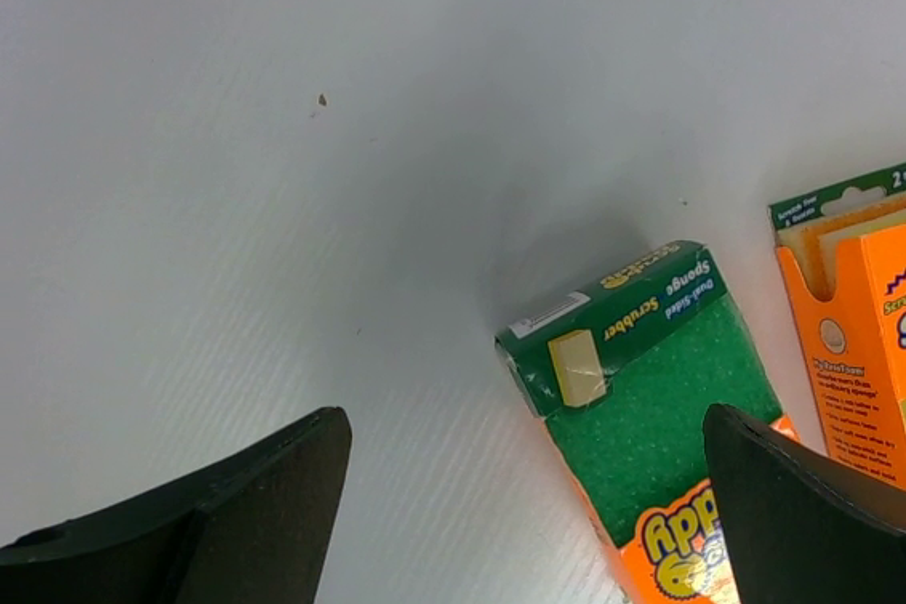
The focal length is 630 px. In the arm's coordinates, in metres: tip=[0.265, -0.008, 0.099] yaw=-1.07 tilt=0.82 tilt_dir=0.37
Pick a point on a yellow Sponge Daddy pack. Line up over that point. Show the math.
Yellow Sponge Daddy pack: pixel (905, 293)
Going straight down, the gripper lands at: (495, 380)
Gap right in the image: about 0.126 m
Gap up in the image: about 0.031 m
Image right, in the arm's axes = (cos(yaw), sin(yaw)) = (cos(-1.07), sin(-1.07)) = (0.480, -0.877)
Image up, in the arm's axes = (-sin(yaw), cos(yaw)) = (0.877, 0.480)
Move = gap right * image right + gap up * image up = 0.126 * (0.480, -0.877) + 0.031 * (0.877, 0.480) = (0.088, -0.096) m
Target = tip + move = (0.265, -0.008) + (0.088, -0.096) = (0.353, -0.104) m
Distance to move = sqrt(0.088^2 + (-0.096)^2) = 0.130 m
Already lined up (within 0.02 m)? 0.130 >= 0.02, so no
